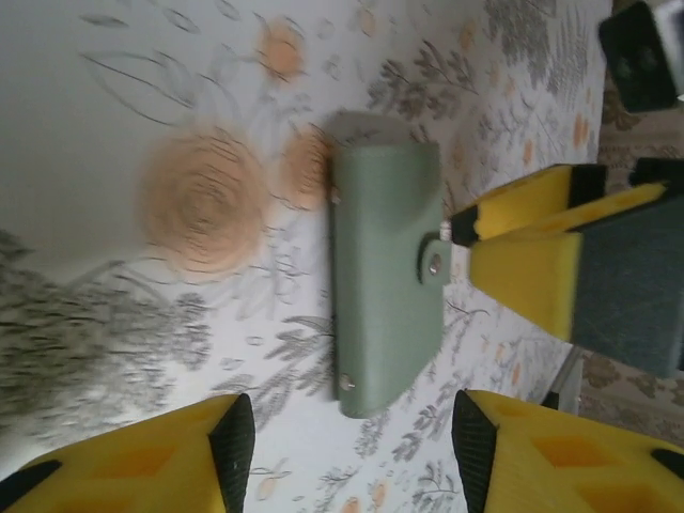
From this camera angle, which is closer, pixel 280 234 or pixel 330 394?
pixel 280 234

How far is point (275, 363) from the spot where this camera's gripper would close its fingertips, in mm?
59

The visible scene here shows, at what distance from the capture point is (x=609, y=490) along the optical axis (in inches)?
2.22

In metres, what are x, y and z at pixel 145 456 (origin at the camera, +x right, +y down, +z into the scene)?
(-0.034, 0.034, 0.070)

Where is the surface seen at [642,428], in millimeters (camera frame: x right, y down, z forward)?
(480, 276, 665)

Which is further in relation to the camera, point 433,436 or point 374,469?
point 433,436

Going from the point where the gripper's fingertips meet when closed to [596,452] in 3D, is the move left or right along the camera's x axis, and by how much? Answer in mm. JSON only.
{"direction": "right", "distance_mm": 38}

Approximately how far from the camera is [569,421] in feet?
0.23

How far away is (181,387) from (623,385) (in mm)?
764

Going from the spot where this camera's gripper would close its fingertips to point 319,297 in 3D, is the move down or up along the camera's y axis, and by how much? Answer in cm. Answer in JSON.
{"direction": "up", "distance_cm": 1.9}

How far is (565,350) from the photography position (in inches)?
22.61

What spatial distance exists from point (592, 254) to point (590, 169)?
0.09 metres

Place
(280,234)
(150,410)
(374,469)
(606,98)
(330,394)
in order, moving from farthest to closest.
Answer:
1. (606,98)
2. (374,469)
3. (330,394)
4. (280,234)
5. (150,410)

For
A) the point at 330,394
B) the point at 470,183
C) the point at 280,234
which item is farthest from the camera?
the point at 470,183

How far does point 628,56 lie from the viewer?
16.5 centimetres

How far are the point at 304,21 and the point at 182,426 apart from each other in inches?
4.93

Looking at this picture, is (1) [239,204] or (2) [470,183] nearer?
(1) [239,204]

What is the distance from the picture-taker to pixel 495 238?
0.483 feet

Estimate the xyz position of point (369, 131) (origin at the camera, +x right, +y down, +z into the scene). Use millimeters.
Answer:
(10, -51, 170)

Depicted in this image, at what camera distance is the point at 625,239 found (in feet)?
0.39

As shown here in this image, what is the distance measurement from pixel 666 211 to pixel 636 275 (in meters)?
0.02

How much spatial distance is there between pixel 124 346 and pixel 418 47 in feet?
0.56

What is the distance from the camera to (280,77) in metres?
0.13

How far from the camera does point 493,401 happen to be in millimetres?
81

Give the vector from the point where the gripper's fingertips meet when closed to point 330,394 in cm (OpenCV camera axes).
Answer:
(-0.8, 2.3, 8.0)

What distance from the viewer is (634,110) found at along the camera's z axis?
0.18 m

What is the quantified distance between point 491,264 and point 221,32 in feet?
0.36
